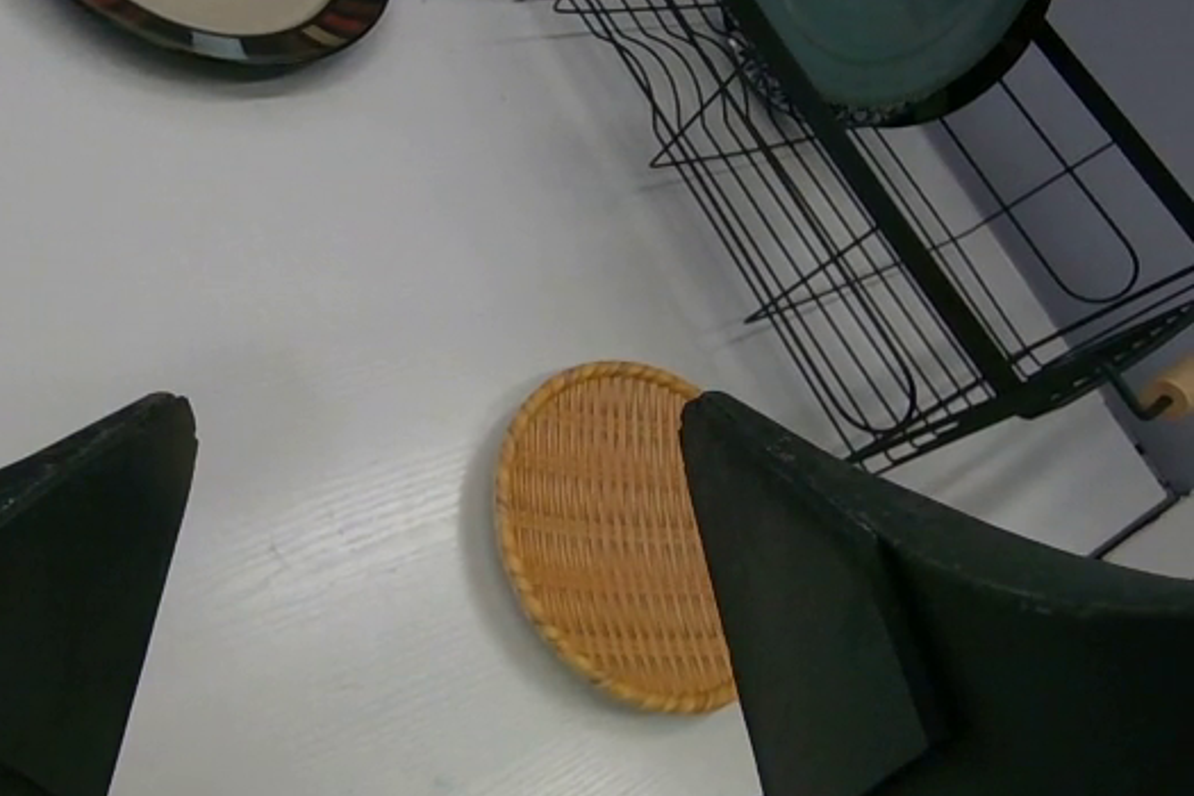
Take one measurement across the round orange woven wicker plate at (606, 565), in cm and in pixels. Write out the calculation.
Actual size ≈ 16.4 cm
Edge pixels: (586, 365), (627, 701)
Apparent size = √((627 − 586)² + (701 − 365)²) = 338 px
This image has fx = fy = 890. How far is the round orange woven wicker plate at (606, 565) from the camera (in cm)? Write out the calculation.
Distance = focal length × actual size ÷ apparent size = 890 × 16.4 ÷ 338 = 43.2 cm
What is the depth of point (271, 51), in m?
0.488
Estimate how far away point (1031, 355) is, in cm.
68.1
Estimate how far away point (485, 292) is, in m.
0.495
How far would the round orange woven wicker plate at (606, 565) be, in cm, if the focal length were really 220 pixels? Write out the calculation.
Distance = focal length × actual size ÷ apparent size = 220 × 16.4 ÷ 338 = 10.7 cm
